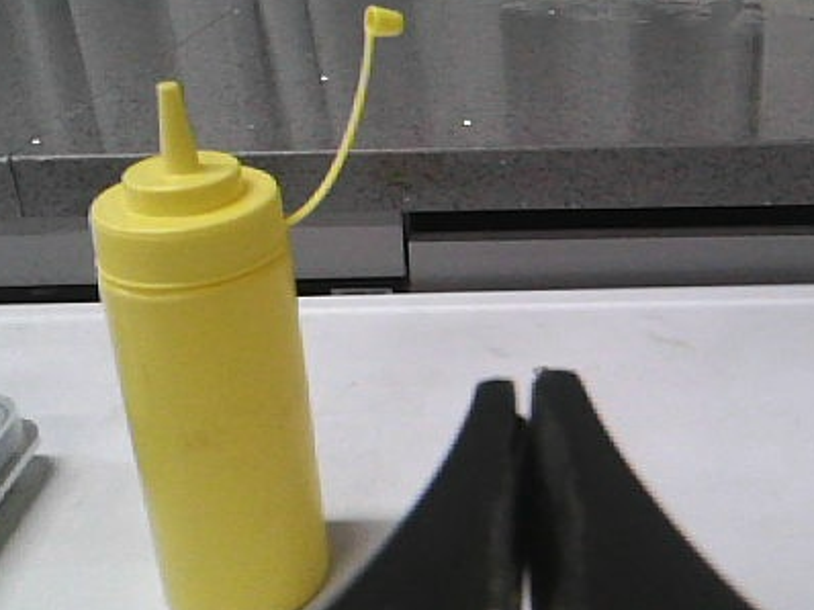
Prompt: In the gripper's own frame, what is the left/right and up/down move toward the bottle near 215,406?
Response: Move the gripper 10.8 centimetres to the left and 12.0 centimetres down.

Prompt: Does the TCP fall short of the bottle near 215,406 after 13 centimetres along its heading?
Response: yes

